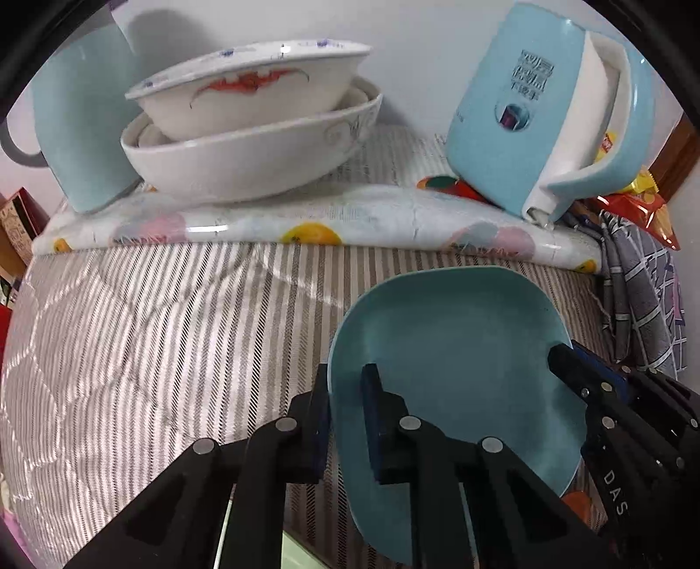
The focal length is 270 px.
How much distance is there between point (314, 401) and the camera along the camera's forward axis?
0.090 m

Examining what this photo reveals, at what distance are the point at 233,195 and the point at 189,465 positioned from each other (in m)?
0.139

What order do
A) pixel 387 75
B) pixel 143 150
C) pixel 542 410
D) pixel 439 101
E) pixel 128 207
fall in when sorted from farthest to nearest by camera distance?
pixel 439 101
pixel 387 75
pixel 128 207
pixel 542 410
pixel 143 150

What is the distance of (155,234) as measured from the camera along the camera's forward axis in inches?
5.82

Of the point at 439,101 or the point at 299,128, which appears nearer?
the point at 299,128

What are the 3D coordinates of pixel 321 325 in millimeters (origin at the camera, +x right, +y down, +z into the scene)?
(-14, 12, 150)

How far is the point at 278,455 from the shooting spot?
0.065m

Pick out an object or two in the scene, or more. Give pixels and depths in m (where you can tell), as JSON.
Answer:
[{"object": "blue kettle", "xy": [538, 109]}, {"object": "larger white bowl", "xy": [245, 161], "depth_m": 0.114}, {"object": "fruit-print mat", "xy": [306, 223], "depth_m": 0.154}, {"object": "blue jug", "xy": [83, 127]}, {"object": "light blue squarish plate", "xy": [455, 350], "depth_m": 0.142}]

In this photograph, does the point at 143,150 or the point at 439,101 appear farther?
the point at 439,101

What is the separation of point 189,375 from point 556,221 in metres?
0.328

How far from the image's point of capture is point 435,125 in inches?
10.25

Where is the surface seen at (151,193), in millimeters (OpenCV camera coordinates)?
(-173, -99, 177)

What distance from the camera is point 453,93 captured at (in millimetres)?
218

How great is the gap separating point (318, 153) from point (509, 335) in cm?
15.4

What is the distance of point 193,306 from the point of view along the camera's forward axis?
0.481 feet

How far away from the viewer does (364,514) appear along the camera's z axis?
0.287 ft

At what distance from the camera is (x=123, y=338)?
0.133 metres

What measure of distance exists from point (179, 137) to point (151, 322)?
11.6cm
